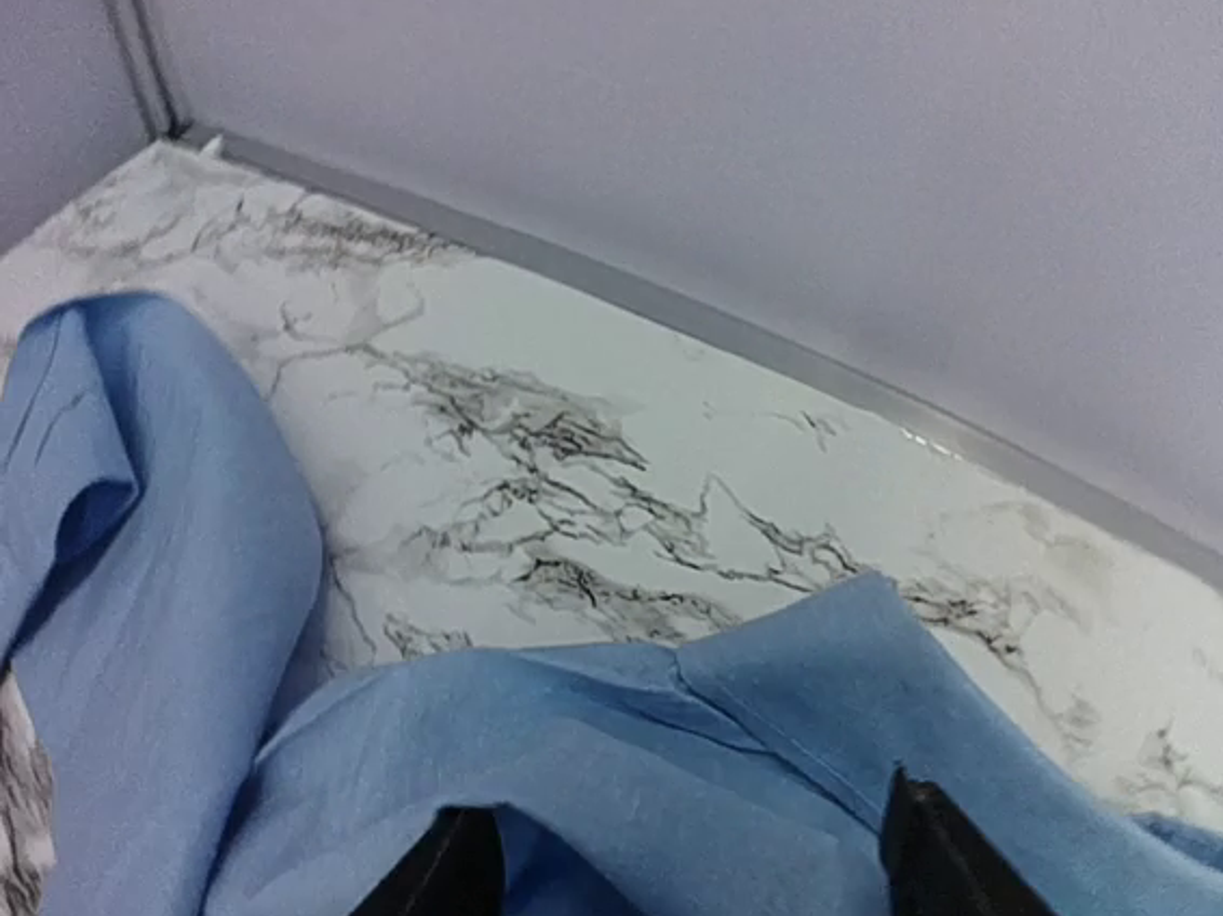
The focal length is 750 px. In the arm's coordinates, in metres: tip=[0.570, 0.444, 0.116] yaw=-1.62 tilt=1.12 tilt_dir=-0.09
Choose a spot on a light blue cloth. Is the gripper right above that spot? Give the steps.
Light blue cloth: pixel (688, 796)
Spot straight below the gripper: (661, 887)
Offset right in the picture ≈ 0.007 m
Offset up in the picture ≈ 0.021 m
Picture right, in the arm's axes = (cos(yaw), sin(yaw)) = (cos(-1.62), sin(-1.62)) = (-0.049, -0.999)
Picture up, in the arm's axes = (-sin(yaw), cos(yaw)) = (0.999, -0.049)
Move = offset right × picture right + offset up × picture up = 0.007 × (-0.049, -0.999) + 0.021 × (0.999, -0.049) = (0.021, -0.008) m
New position = tip + move = (0.570, 0.444) + (0.021, -0.008) = (0.591, 0.436) m
Length of the move = √(0.021² + (-0.008)²) = 0.022 m
Lined up (within 0.02 m)? 0.022 ≥ 0.02, so no
